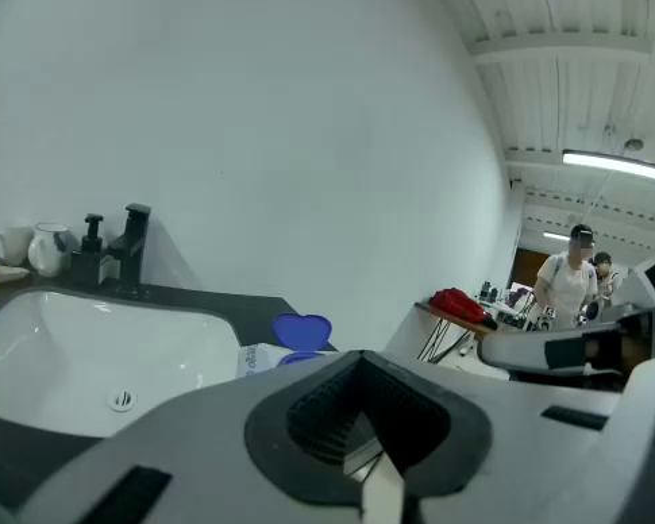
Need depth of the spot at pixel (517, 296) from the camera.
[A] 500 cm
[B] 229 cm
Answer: B
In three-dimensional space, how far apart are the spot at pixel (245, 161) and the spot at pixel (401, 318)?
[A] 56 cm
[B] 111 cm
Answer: B
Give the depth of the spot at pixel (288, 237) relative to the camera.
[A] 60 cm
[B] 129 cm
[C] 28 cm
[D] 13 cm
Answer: A
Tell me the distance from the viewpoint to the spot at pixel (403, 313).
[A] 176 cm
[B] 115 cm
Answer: B
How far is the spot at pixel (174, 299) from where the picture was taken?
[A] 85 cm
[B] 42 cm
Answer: B
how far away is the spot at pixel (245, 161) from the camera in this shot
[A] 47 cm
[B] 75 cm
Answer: A
